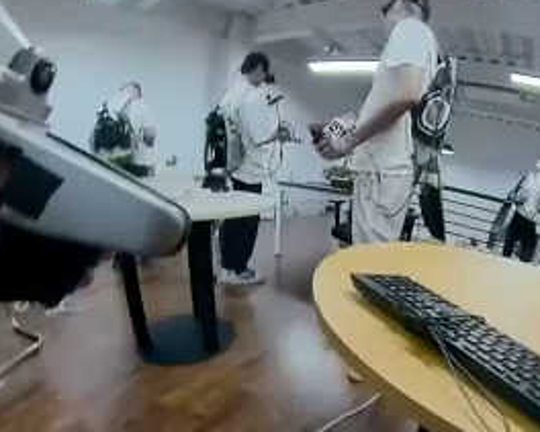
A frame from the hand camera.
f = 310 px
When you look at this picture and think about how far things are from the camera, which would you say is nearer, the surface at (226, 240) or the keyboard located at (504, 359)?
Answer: The keyboard located at (504, 359)
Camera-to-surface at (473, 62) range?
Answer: 4.12 m
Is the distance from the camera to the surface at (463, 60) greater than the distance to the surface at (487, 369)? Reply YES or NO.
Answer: YES
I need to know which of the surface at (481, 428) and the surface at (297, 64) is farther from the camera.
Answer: The surface at (297, 64)
